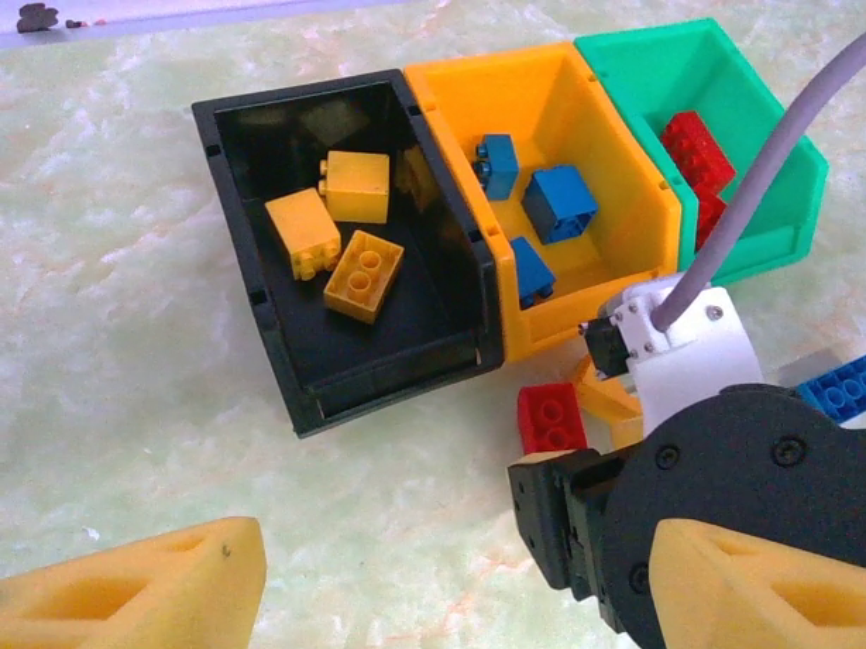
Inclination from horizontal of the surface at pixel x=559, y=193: 3 deg
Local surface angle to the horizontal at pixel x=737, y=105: 87 deg
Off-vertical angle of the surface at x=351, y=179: 89 deg
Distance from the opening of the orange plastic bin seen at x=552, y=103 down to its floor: 3.0 in
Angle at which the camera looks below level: 64 deg
